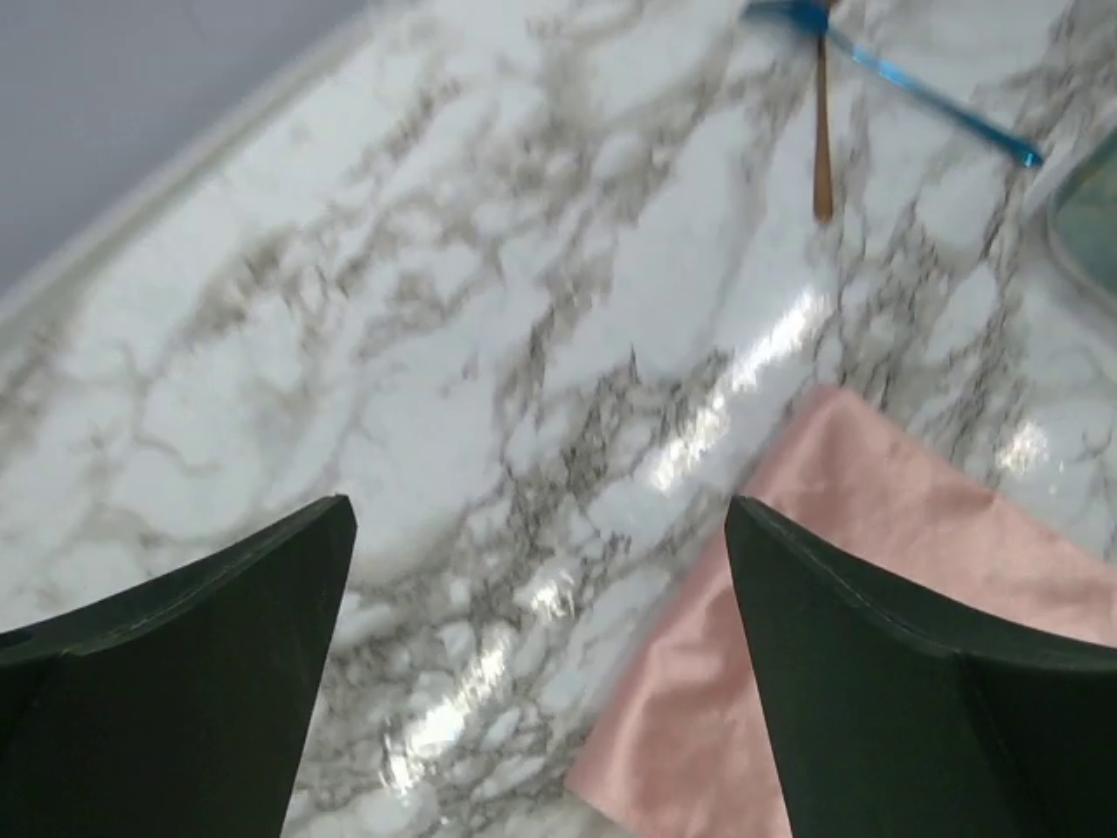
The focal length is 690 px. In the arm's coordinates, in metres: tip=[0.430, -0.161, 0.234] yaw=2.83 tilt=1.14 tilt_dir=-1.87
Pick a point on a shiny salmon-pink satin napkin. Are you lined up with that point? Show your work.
Shiny salmon-pink satin napkin: at (676, 763)
Where the gripper would land, going straight down: (561, 573)
Error right in the picture ~ 0.057 m
Error up in the picture ~ -0.093 m
Picture right, in the arm's axes = (cos(yaw), sin(yaw)) = (cos(2.83), sin(2.83)) = (-0.952, 0.307)
Picture up, in the arm's axes = (-sin(yaw), cos(yaw)) = (-0.307, -0.952)
Move = error right * picture right + error up * picture up = 0.057 * (-0.952, 0.307) + (-0.093) * (-0.307, -0.952) = (-0.026, 0.106) m
Goal = tip + move = (0.430, -0.161) + (-0.026, 0.106) = (0.404, -0.055) m
Distance to move = sqrt((-0.026)**2 + 0.106**2) = 0.109 m
Lined up (within 0.02 m)? 0.109 >= 0.02, so no
